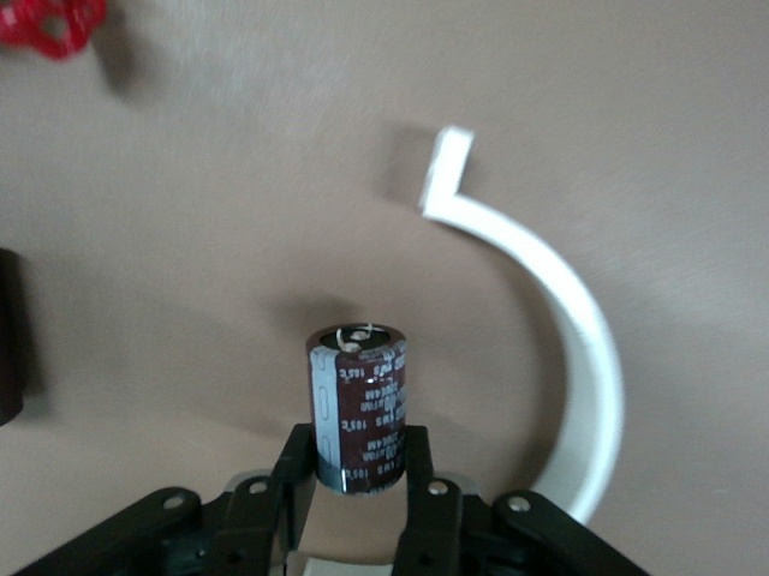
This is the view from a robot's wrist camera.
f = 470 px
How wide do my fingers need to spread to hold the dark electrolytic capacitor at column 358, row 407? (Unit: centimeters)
about 2.8 cm
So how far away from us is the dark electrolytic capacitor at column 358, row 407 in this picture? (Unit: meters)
about 0.134 m
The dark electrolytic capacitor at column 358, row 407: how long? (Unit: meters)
about 0.052 m
